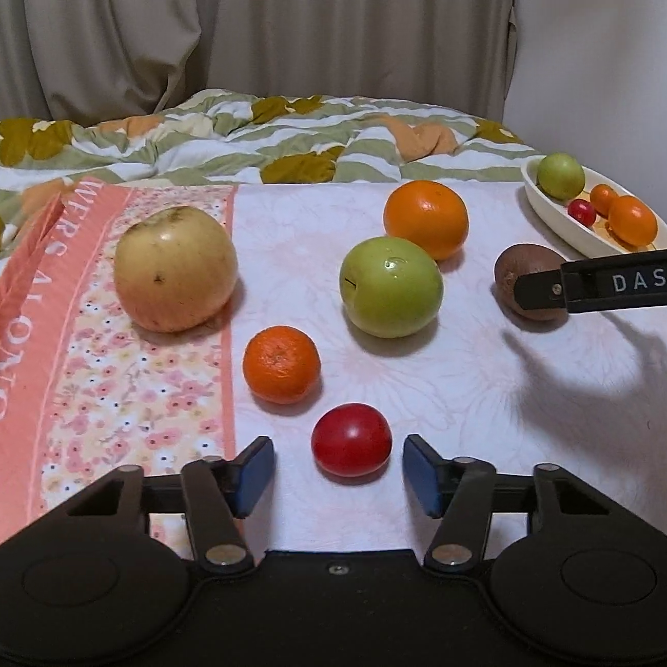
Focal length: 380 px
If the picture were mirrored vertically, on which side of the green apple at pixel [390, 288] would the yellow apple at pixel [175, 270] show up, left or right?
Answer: left
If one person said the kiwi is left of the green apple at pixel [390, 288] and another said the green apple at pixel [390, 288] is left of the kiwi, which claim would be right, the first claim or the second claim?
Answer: the second claim
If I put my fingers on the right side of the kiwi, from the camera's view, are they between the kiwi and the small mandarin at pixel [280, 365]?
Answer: no
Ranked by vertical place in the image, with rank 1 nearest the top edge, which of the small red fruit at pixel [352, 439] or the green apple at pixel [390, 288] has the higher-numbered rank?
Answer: the small red fruit
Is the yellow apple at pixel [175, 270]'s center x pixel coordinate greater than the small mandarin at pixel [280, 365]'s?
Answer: no
